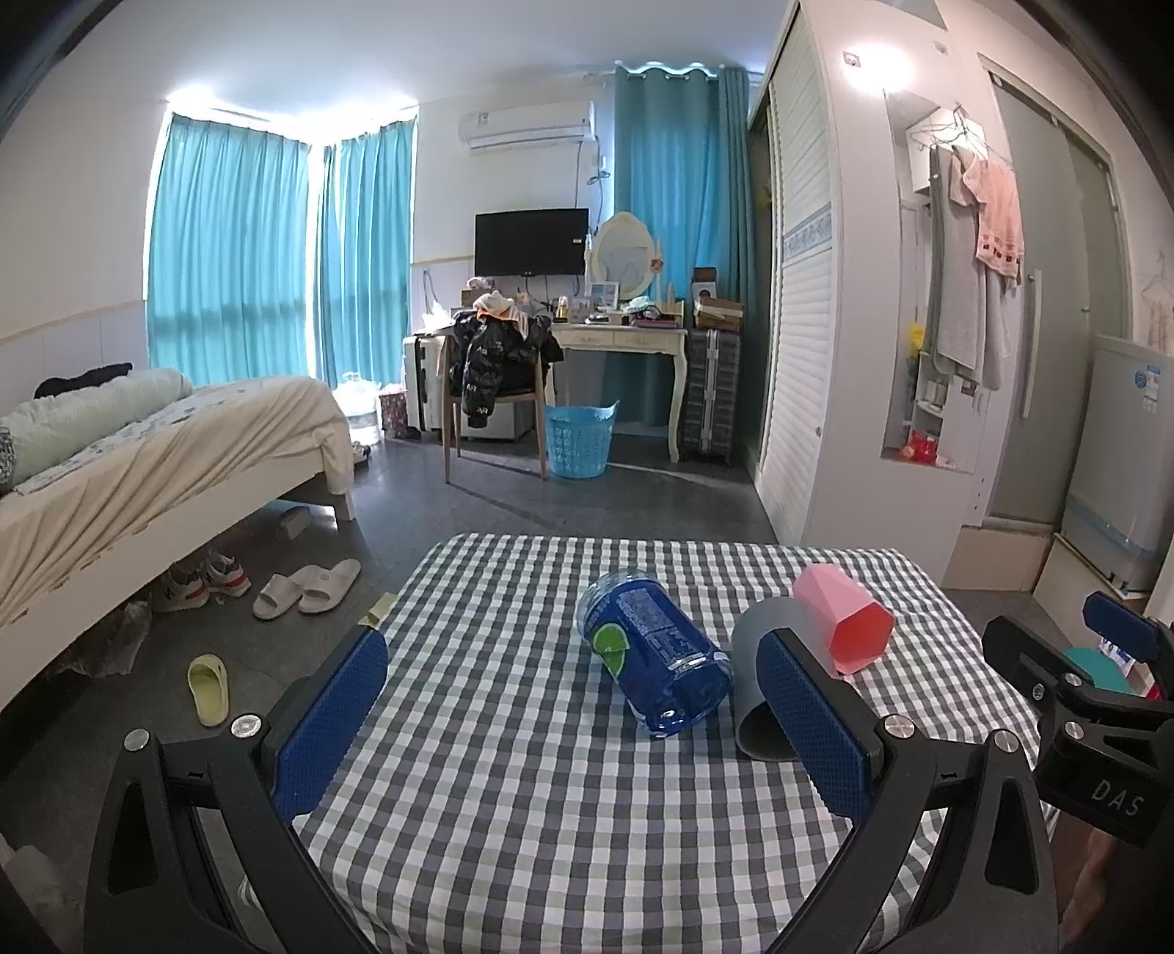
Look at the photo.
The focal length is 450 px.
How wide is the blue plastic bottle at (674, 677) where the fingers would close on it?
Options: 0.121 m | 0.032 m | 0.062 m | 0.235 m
0.062 m
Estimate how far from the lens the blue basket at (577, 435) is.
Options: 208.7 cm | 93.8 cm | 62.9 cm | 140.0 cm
208.7 cm
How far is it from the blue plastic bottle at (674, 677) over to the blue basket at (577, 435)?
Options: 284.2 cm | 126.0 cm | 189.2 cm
189.2 cm
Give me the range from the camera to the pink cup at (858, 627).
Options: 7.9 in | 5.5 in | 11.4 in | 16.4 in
11.4 in
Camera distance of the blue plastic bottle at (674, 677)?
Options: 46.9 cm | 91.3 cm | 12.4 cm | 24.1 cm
24.1 cm
